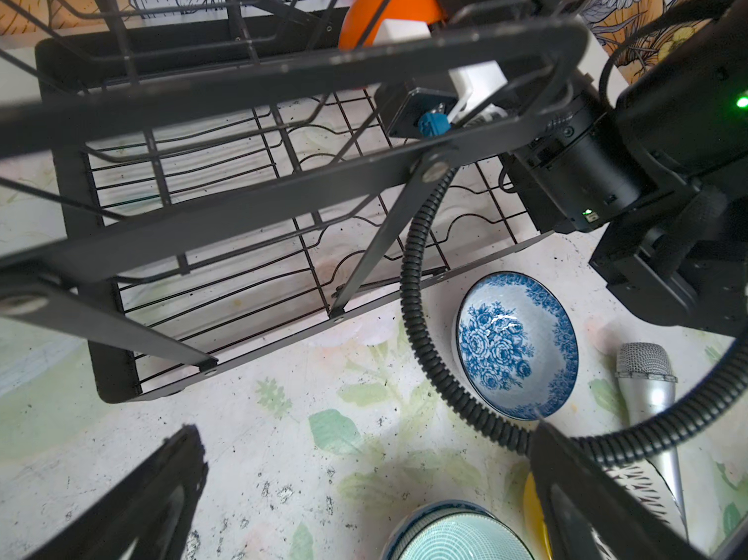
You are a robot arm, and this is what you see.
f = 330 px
Someone directly behind the camera, looking where it looks, wants to face the silver microphone. Should they turn left or right? Format: JSON

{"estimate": "right"}

In a selfie-style mirrored version of this photo, is the silver microphone on the right side? Format: JSON

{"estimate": "no"}

Were the photo reflected across its horizontal midline, where would the blue floral bowl at pixel (517,348) end up, left or right? Format: JSON

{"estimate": "right"}

